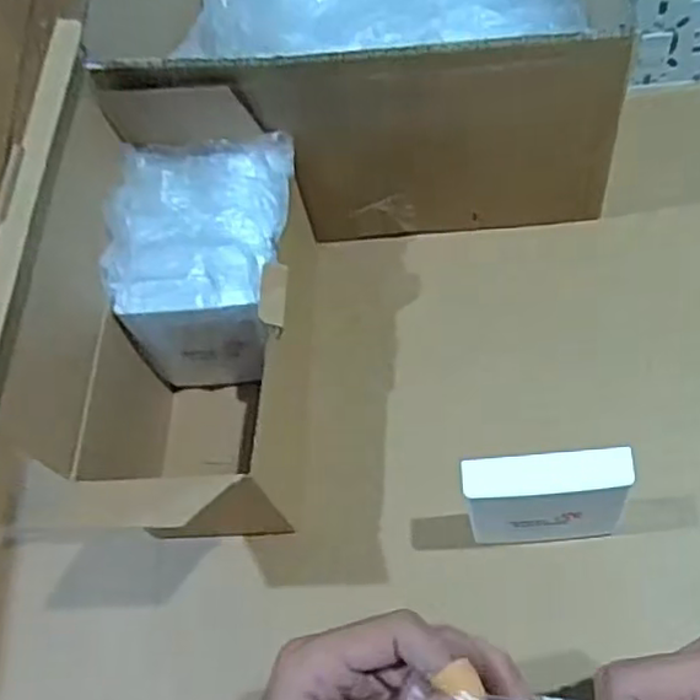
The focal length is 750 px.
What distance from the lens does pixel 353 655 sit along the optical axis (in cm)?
28.0

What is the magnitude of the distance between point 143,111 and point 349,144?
114mm

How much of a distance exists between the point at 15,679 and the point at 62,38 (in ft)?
1.131

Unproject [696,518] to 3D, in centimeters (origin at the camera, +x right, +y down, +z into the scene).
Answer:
(21.1, 10.3, 41.4)

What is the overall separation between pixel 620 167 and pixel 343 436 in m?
0.282

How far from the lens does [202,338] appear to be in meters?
0.477

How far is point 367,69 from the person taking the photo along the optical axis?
1.408 ft

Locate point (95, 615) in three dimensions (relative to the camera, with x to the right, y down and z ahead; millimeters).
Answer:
(-145, 162, 453)

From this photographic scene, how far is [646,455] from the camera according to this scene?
0.436 metres

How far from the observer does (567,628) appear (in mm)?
401

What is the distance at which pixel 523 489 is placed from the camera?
363 millimetres

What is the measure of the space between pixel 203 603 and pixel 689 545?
294 mm

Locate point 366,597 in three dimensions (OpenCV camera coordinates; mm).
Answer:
(13, 152, 438)

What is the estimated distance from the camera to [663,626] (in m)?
0.383

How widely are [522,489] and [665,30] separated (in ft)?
1.252

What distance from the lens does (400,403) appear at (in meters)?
0.490

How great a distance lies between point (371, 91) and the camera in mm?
446
